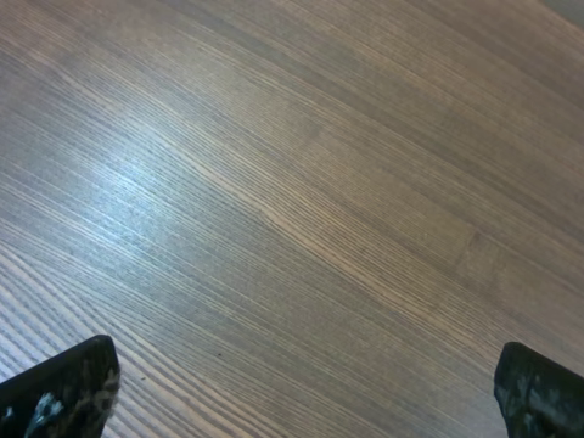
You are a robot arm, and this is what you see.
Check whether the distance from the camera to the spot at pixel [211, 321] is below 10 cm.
No

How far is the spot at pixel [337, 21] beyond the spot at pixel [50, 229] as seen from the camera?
Roughly 8.1 cm.

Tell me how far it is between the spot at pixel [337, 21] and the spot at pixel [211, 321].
Around 30.2 cm.

